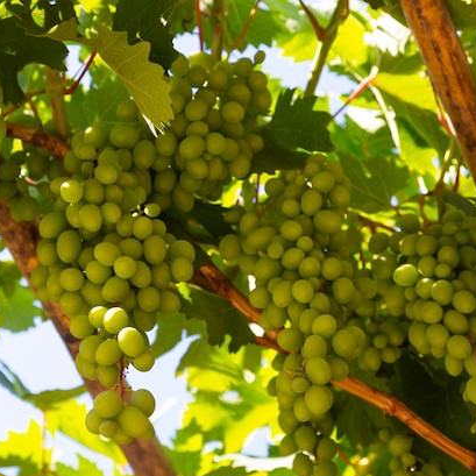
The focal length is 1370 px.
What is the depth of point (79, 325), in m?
0.968
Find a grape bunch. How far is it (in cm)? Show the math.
Position in the image: (109, 260)
Edge pixels: (102, 125), (119, 441)
Apparent size = √((119 - 102)² + (441 - 125)²) = 316 px
True size ≈ 23.3 cm
Depth = focal length · true size / apparent size = 1370 · 23.3 / 316 = 101.0 cm
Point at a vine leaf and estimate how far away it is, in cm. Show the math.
Position in the image: (128, 70)
Edge pixels: (72, 19), (173, 114)
Apparent size = √((173 - 72)² + (114 - 19)²) = 139 px
True size ≈ 10.0 cm
Depth = focal length · true size / apparent size = 1370 · 10.0 / 139 = 98.6 cm
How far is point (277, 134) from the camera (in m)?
1.244
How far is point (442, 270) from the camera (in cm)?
110.4
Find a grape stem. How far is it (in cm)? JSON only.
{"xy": [368, 390], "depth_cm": 113.9}
